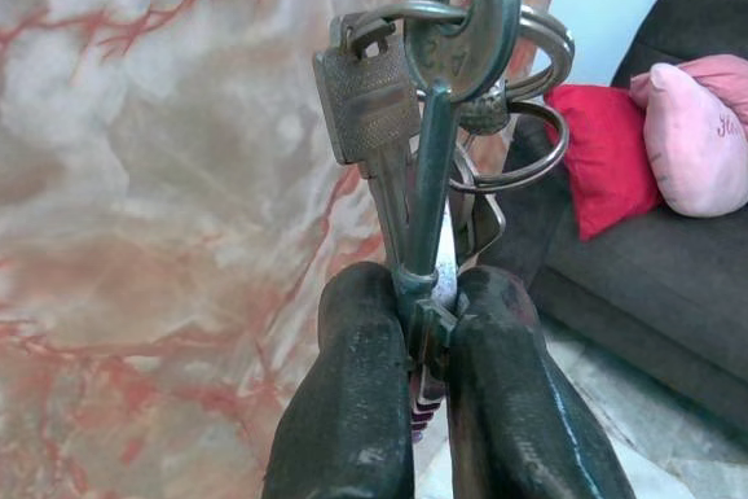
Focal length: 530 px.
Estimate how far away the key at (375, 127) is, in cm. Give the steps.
True span ≈ 3.8 cm
Endpoints: (348, 16), (404, 243)
Apparent span = √((404 − 348)² + (243 − 16)²) = 234 px
Depth = focal length × true span / apparent span = 530 × 3.8 / 234 = 8.6 cm
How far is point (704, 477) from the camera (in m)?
1.19
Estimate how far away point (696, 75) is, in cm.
119.3
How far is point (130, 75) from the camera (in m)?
0.28
